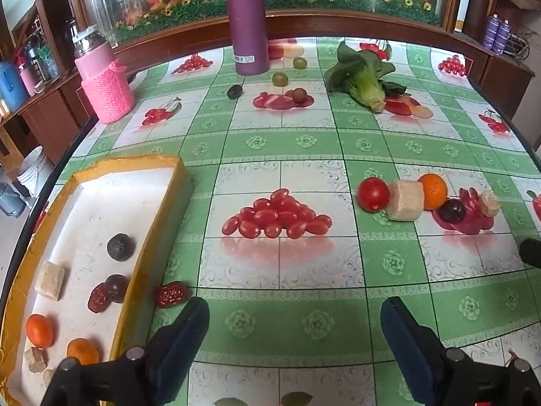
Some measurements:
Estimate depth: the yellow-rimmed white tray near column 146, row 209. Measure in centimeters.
Approximately 23.9cm.
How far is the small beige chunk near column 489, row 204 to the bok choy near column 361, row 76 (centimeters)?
It comes to 23.7cm.
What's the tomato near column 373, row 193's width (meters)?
It's about 0.030m across.
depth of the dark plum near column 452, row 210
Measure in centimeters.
I'd say 21.5cm.
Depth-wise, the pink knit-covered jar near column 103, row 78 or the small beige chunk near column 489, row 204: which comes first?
The closer one is the small beige chunk.
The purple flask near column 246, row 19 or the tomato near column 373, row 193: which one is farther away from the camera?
Looks like the purple flask.
